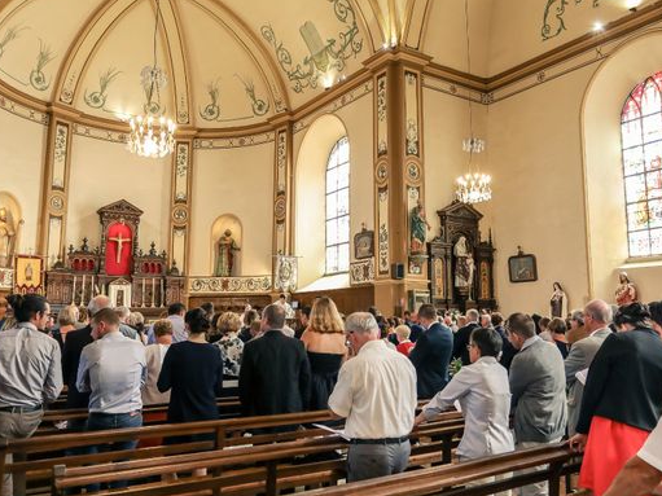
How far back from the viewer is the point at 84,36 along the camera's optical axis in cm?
1795

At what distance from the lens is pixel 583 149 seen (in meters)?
13.7

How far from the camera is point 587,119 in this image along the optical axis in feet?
45.1

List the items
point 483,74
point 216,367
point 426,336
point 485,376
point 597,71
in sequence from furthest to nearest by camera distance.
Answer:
point 483,74
point 597,71
point 426,336
point 216,367
point 485,376

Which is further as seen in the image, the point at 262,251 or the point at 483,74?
the point at 262,251

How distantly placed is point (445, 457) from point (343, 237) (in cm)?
1322

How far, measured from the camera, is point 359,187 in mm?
16050

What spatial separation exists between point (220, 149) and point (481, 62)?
28.7ft

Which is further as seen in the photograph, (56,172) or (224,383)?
(56,172)

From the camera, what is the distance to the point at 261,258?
19.4 m

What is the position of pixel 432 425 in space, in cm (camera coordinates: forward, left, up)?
(452, -75, -131)

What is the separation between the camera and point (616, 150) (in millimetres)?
13913

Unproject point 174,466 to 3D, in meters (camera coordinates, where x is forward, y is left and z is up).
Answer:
(3.00, 0.75, -1.05)

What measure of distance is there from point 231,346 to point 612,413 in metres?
3.42

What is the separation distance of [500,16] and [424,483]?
15.4m

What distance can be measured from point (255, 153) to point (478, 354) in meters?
16.8

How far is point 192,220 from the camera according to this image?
775 inches

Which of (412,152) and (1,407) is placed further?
(412,152)

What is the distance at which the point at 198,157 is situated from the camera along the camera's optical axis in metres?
20.0

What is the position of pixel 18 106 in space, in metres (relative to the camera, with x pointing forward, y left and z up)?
(17.26, 8.62, 3.91)

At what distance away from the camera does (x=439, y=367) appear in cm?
560

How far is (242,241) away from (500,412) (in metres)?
16.5

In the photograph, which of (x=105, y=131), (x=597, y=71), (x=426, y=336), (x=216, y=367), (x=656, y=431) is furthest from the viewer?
(x=105, y=131)
